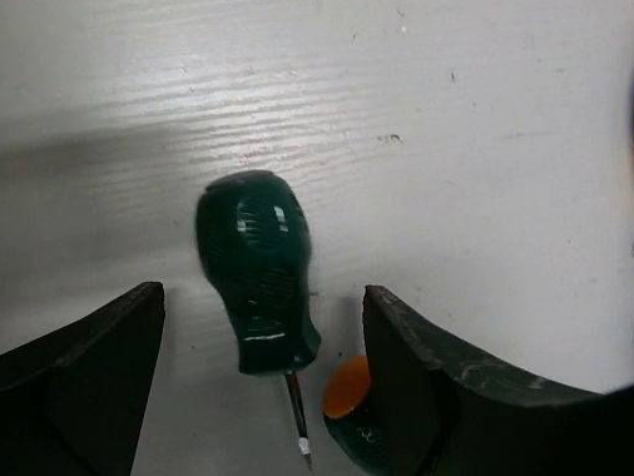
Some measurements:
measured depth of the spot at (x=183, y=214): 16.2 centimeters.
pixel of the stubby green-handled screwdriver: (x=257, y=263)
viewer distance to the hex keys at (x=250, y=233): No hex keys visible.
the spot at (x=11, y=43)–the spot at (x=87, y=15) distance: 2.6 centimeters.
